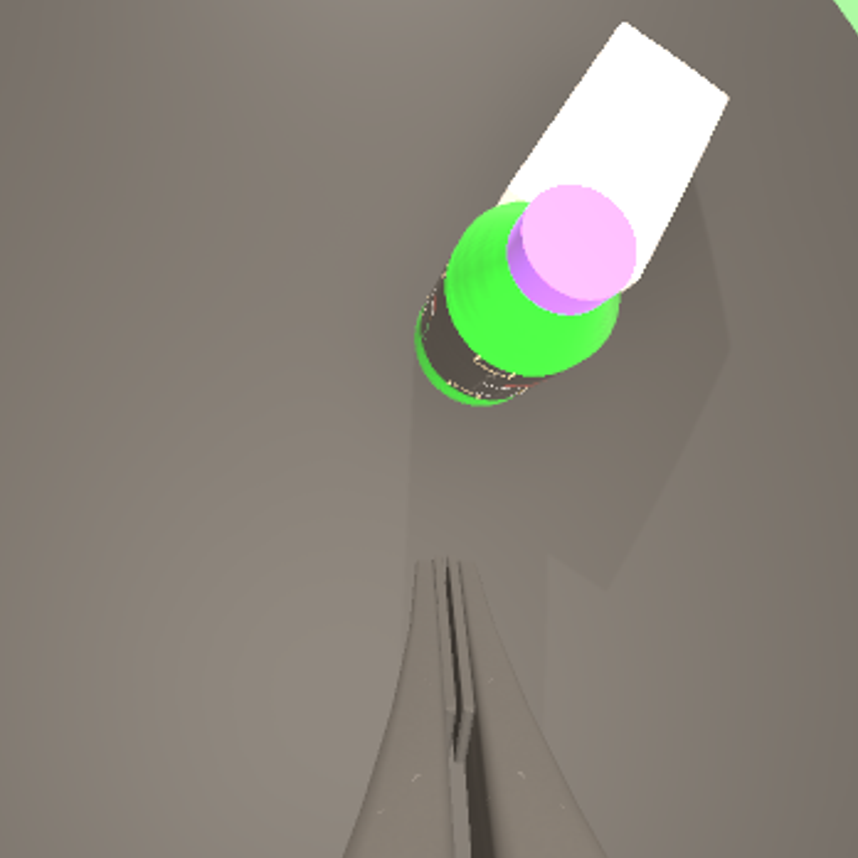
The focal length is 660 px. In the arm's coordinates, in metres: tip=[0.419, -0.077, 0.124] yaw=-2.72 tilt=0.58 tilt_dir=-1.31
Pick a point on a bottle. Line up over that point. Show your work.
Bottle: pixel (526, 294)
Spot straight below the gripper: (378, 539)
Error right in the picture ≈ 0.027 m
Error up in the picture ≈ 0.065 m
Picture right, in the arm's axes = (cos(yaw), sin(yaw)) = (cos(-2.72), sin(-2.72)) = (-0.912, -0.409)
Picture up, in the arm's axes = (-sin(yaw), cos(yaw)) = (0.409, -0.912)
Move = error right · picture right + error up · picture up = 0.027 · (-0.912, -0.409) + 0.065 · (0.409, -0.912) = (0.002, -0.070) m
New position = tip + move = (0.419, -0.077) + (0.002, -0.070) = (0.421, -0.147) m
Distance to move = √(0.002² + (-0.070)²) = 0.070 m
Lined up to begin with (within 0.02 m)? 0.070 ≥ 0.02, so no
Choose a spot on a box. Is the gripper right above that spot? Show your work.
Box: pixel (627, 136)
Spot straight below the gripper: (378, 539)
Error right in the picture ≈ 0.086 m
Error up in the picture ≈ 0.148 m
Picture right, in the arm's axes = (cos(yaw), sin(yaw)) = (cos(-2.72), sin(-2.72)) = (-0.912, -0.409)
Picture up, in the arm's axes = (-sin(yaw), cos(yaw)) = (0.409, -0.912)
Move = error right · picture right + error up · picture up = 0.086 · (-0.912, -0.409) + 0.148 · (0.409, -0.912) = (-0.018, -0.170) m
New position = tip + move = (0.419, -0.077) + (-0.018, -0.170) = (0.401, -0.247) m
Distance to move = √((-0.018)² + (-0.170)²) = 0.171 m
Lined up (within 0.02 m)? 0.171 ≥ 0.02, so no
